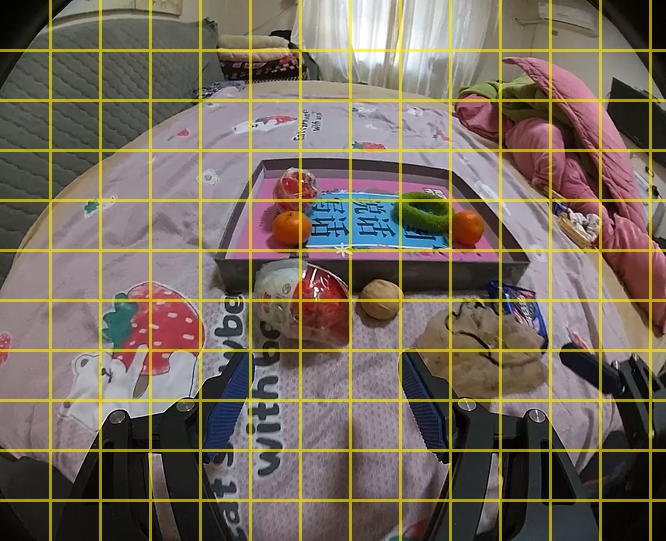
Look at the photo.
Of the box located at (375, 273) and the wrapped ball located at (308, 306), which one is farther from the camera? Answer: box
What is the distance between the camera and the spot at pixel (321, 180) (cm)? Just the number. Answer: 35.3
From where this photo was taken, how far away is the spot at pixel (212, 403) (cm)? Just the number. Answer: 7.3
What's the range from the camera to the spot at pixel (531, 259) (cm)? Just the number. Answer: 27.4
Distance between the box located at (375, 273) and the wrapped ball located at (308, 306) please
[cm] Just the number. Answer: 7.6
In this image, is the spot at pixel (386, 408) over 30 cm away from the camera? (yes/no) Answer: No.
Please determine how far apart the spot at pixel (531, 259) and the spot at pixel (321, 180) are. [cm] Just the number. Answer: 32.4
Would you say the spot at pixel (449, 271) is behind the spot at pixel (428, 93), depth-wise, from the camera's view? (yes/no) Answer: No.
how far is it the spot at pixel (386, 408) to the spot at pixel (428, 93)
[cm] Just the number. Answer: 318.6
